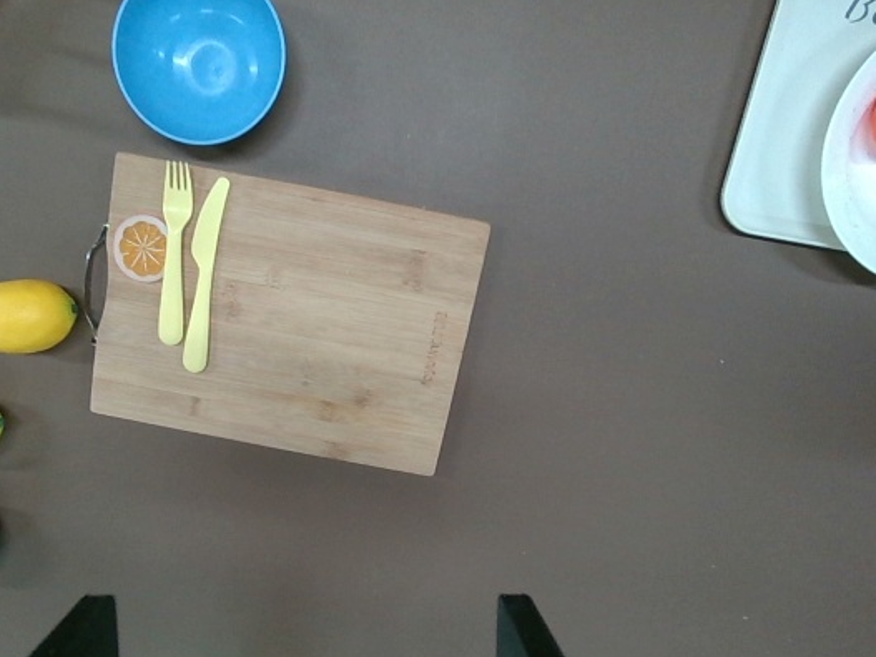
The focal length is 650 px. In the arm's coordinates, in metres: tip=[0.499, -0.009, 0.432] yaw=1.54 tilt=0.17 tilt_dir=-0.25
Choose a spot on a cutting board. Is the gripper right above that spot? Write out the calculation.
Cutting board: pixel (341, 295)
Going straight down, the gripper lands at: (355, 314)
Error right in the image ~ -0.013 m
Error up in the image ~ 0.017 m
Image right, in the arm's axes = (cos(yaw), sin(yaw)) = (cos(1.54), sin(1.54)) = (0.031, 1.000)
Image up, in the arm's axes = (-sin(yaw), cos(yaw)) = (-1.000, 0.031)
Move = error right * image right + error up * image up = -0.013 * (0.031, 1.000) + 0.017 * (-1.000, 0.031) = (-0.017, -0.012) m
New position = tip + move = (0.499, -0.009) + (-0.017, -0.012) = (0.482, -0.021) m
Distance to move = sqrt((-0.017)**2 + (-0.012)**2) = 0.021 m
Lined up (within 0.02 m)? 0.021 >= 0.02, so no
